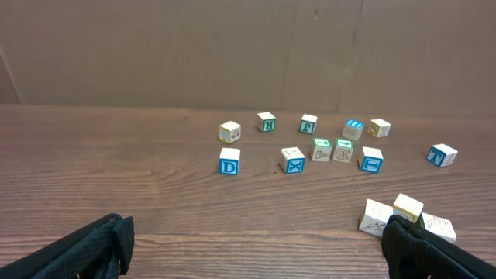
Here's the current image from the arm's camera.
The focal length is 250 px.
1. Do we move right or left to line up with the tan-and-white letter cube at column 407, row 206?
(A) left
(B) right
B
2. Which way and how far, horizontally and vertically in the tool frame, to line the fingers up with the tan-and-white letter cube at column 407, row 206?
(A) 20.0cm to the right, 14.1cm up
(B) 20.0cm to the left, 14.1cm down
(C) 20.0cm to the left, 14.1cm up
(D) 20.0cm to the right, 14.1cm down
D
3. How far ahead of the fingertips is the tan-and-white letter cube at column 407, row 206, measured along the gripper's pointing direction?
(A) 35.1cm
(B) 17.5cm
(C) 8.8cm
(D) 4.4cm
B
